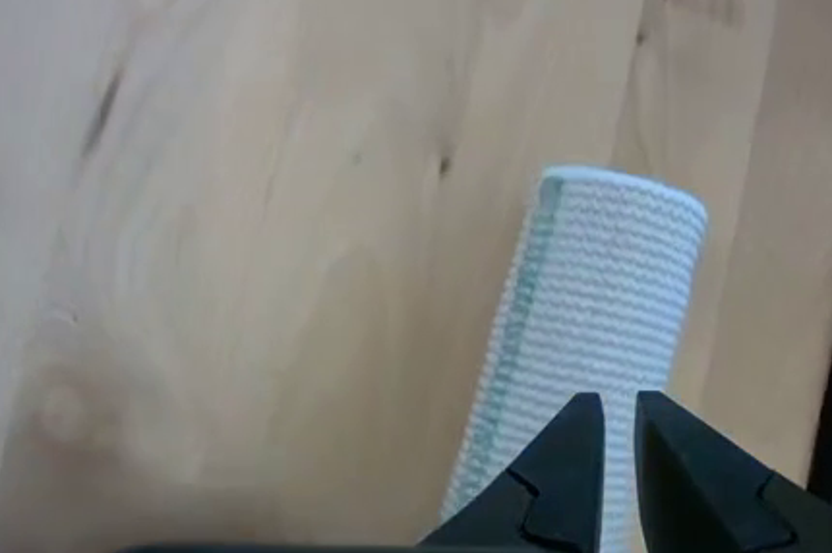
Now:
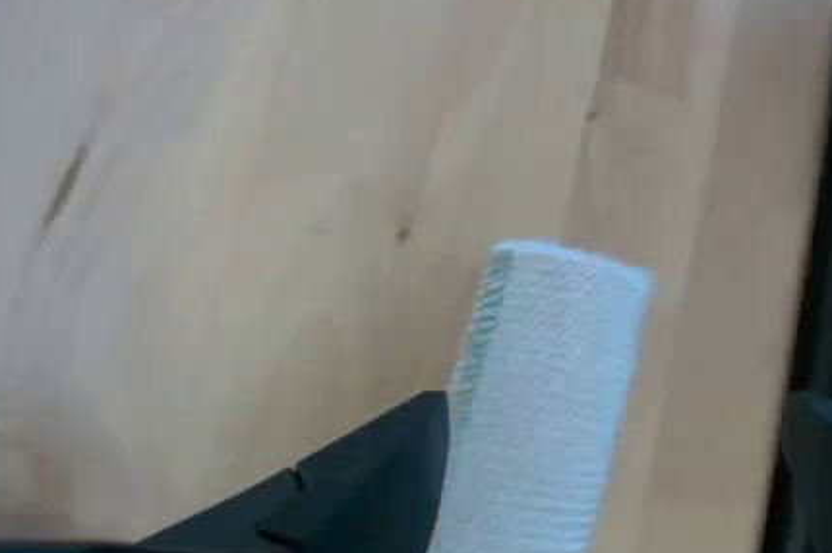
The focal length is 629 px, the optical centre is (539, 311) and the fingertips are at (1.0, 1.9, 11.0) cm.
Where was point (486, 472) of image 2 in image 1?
[540, 403]
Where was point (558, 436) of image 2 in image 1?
[614, 366]
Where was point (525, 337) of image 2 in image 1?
[578, 265]
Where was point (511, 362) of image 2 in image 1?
[564, 291]
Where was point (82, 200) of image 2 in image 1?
[120, 125]
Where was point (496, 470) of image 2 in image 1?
[550, 401]
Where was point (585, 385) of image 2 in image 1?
[642, 313]
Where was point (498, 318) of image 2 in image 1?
[548, 246]
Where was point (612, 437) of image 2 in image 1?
[670, 364]
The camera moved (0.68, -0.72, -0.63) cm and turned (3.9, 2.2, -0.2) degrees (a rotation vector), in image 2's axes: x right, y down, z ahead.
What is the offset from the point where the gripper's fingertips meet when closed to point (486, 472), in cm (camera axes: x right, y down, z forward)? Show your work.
Match in image 1: (540, 403)
Lens distortion: small
With the camera's turn undone = (540, 403) rotated by (-3.9, -2.2, 0.2) degrees = (515, 447)
Disparity in x = 515 - 486 = 29 px
Pixels from centre = 515 - 539 = -24 px
Depth = (focal length · move right - pixels from centre · move ahead) / disparity = (629 · 0.68 - (-24) · (-0.63)) / 29 = (427.72 - 15.12) / 29 = 412.6 / 29 = 14.2 cm
Right of the camera = (x - centre x) · depth / focal length = (486 - 539) · 14.2 / 629 = -1.2 cm
Down from the camera = (y - centre y) · depth / focal length = (472 - 311) · 14.2 / 629 = 3.6 cm
From the fingertips = (right, down, depth) - fingertips = (-1.2, 3.6, 14.2) - (1.0, 1.9, 11.0) = (-2.2, 1.7, 3.2) cm
Would closing now pinch that exact spot? no
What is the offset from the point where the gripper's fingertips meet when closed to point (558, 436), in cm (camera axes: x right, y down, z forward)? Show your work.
Match in image 1: (614, 366)
Lens distortion: small
With the camera's turn undone = (614, 366) rotated by (-3.9, -2.2, 0.2) degrees = (590, 409)
Disparity in x = 590 - 558 = 32 px
Pixels from centre = 590 - 539 = 51 px
Depth = (focal length · move right - pixels from centre · move ahead) / disparity = (629 · 0.68 - 51 · (-0.63)) / 32 = (427.72 - (-32.13)) / 32 = 459.85 / 32 = 14.4 cm
Right of the camera = (x - centre x) · depth / focal length = (558 - 539) · 14.4 / 629 = 0.4 cm
Down from the camera = (y - centre y) · depth / focal length = (436 - 311) · 14.4 / 629 = 2.9 cm
From the fingertips = (right, down, depth) - fingertips = (0.4, 2.9, 14.4) - (1.0, 1.9, 11.0) = (-0.6, 1.0, 3.4) cm
Would closing now pinch that exact spot? no
